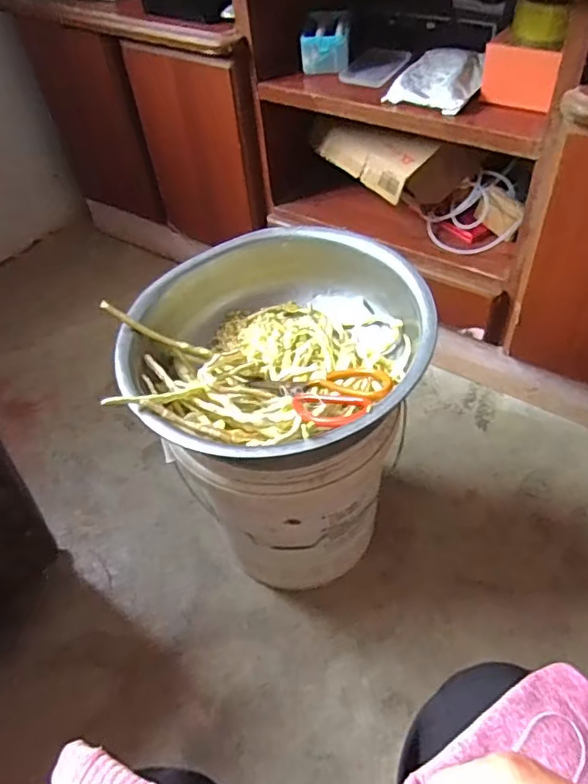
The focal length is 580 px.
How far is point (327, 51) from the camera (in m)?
0.90
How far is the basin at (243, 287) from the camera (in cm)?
65.6
